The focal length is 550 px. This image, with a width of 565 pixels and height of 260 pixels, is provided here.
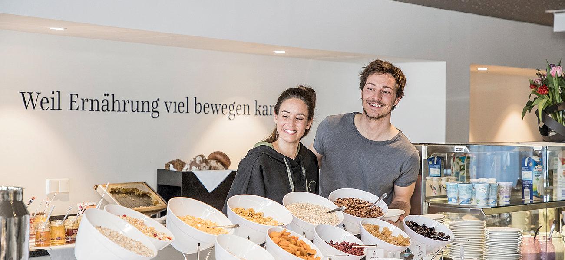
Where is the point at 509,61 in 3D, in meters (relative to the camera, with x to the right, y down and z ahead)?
(2.09, -0.64, 5.06)

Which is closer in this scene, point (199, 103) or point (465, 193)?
point (465, 193)

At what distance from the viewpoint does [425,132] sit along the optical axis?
470 cm

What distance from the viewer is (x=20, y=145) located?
11.3 feet

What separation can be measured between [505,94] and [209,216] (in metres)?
5.05

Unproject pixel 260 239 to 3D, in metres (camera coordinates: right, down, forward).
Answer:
(-0.07, 0.36, 1.80)

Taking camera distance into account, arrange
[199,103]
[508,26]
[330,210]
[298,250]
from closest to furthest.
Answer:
[298,250] < [330,210] < [199,103] < [508,26]

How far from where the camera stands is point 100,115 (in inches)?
147

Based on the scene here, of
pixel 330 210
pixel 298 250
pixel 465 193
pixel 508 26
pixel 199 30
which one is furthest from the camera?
pixel 508 26

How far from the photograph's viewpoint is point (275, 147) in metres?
2.34

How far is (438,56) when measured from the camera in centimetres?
452

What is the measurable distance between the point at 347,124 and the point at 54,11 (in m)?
1.63

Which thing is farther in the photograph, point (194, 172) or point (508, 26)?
point (508, 26)

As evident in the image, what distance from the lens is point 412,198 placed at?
2.85 metres

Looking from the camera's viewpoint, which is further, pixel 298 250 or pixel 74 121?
pixel 74 121

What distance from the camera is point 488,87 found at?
5828mm

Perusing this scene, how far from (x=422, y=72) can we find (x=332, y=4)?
119 centimetres

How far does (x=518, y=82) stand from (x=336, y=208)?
4.74 meters

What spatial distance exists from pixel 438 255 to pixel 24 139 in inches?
102

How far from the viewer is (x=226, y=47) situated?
391cm

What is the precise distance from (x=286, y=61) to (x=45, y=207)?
7.27 feet

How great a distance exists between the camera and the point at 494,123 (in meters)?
5.94

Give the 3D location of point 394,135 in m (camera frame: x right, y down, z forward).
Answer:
(0.57, 0.03, 2.77)
